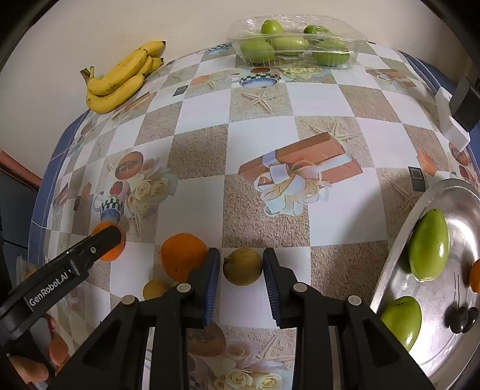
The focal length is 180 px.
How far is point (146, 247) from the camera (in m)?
0.157
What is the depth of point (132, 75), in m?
0.251
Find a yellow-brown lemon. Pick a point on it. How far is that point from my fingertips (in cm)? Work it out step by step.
Where the fingertips would meet: pixel (240, 257), depth ≈ 12.9 cm
Yellow-brown lemon: pixel (242, 266), depth ≈ 11.0 cm
Forward = object depth − fingertip depth = 11.0 − 12.9 = -1.9 cm
Right of the fingertips ≈ 0.1 cm
Down from the fingertips ≈ 0.1 cm
Total distance = √(forward² + right² + down²) = √((-1.9)² + 0.1² + 0.1²) = 1.9 cm
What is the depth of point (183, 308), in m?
0.067
